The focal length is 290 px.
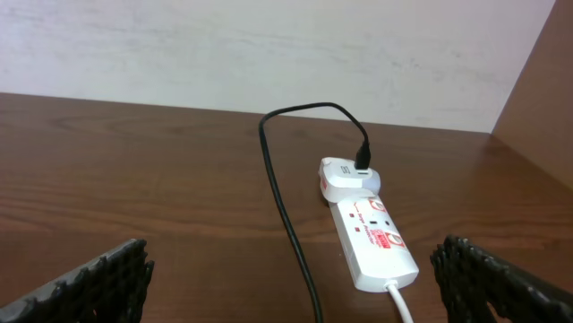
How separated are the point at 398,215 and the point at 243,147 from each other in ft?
0.84

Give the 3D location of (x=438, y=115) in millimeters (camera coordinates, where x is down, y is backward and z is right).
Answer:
(-101, -656, 351)

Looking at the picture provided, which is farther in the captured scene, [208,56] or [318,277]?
[208,56]

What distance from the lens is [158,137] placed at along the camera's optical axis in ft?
1.58

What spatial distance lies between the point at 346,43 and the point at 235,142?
0.29 m

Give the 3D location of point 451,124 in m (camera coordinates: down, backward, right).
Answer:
(-0.083, -0.672, 0.391)

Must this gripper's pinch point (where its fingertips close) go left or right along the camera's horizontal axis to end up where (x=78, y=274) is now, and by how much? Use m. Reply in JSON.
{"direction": "left", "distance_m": 0.050}

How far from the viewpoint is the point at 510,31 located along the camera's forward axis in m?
0.57

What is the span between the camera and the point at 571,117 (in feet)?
1.69

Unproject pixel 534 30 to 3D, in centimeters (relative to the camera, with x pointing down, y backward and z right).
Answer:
(-25.6, -56.8, 49.6)

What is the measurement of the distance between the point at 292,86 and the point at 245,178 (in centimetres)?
26.7

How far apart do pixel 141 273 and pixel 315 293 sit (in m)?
0.21

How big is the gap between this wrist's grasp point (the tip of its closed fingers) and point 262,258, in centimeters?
21.1

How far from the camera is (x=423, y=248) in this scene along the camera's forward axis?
332mm

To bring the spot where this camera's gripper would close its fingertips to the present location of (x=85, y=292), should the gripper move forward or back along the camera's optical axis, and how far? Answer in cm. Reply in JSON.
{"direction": "back", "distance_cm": 2.5}

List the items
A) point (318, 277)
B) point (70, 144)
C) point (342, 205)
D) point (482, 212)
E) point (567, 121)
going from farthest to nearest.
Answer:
point (567, 121) → point (70, 144) → point (482, 212) → point (342, 205) → point (318, 277)

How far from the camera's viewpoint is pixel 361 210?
1.117 ft

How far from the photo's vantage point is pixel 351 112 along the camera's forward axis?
2.093 ft

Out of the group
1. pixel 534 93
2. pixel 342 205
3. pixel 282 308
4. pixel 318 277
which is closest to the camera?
pixel 282 308

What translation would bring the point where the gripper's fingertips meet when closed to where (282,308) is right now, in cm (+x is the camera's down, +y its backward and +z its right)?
(9.4, -15.7, -0.1)

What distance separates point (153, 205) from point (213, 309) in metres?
0.15

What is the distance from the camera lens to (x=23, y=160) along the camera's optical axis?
1.294 ft

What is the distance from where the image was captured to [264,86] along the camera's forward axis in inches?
23.33

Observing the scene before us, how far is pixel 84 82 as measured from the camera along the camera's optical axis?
556 mm

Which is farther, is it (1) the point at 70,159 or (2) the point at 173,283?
(1) the point at 70,159

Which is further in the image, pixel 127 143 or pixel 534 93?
pixel 534 93

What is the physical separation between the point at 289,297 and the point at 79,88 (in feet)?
1.86
